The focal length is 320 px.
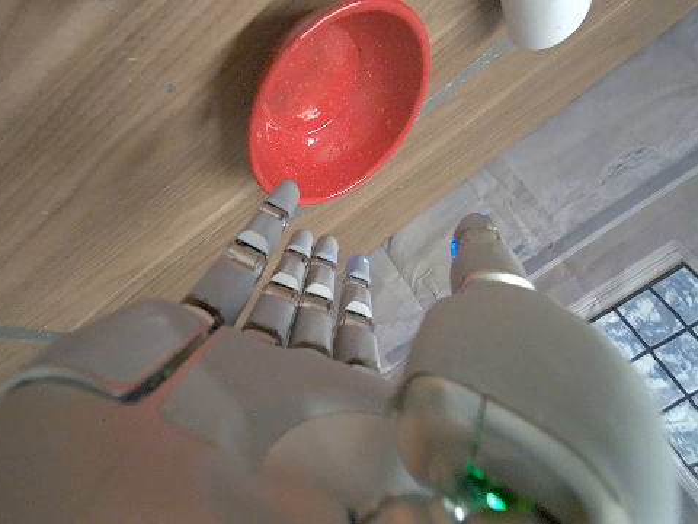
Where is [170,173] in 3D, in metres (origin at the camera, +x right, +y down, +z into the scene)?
(-0.152, -0.069, 0.271)

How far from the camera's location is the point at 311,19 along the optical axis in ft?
0.644

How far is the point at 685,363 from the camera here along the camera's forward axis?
1.559 ft

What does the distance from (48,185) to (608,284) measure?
69.0 cm

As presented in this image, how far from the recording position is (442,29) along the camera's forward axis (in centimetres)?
32.5

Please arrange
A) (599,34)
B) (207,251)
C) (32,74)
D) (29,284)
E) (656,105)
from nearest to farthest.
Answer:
1. (32,74)
2. (29,284)
3. (207,251)
4. (599,34)
5. (656,105)

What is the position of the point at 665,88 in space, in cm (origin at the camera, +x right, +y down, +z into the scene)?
(54.1, -27.5, 59.4)

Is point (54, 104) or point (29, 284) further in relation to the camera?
point (29, 284)

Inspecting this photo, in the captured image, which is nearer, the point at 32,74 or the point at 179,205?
the point at 32,74

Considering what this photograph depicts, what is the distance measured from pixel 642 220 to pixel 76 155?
0.723m

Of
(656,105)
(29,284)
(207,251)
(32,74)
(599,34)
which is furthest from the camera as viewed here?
(656,105)

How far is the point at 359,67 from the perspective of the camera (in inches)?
11.52

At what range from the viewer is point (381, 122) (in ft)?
1.046

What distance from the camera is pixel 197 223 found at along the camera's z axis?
329 millimetres

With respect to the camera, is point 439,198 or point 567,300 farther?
point 439,198

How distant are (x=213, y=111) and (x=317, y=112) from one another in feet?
0.322

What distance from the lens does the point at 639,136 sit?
1.894 ft

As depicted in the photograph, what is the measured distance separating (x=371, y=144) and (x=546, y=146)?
45.1cm

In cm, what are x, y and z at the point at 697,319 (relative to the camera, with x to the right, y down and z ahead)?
(49.4, 7.6, 48.4)

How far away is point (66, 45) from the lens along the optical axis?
0.577ft

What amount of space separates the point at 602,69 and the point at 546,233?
28.6 centimetres

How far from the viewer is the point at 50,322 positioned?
12.45 inches

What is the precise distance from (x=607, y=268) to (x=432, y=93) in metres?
0.388
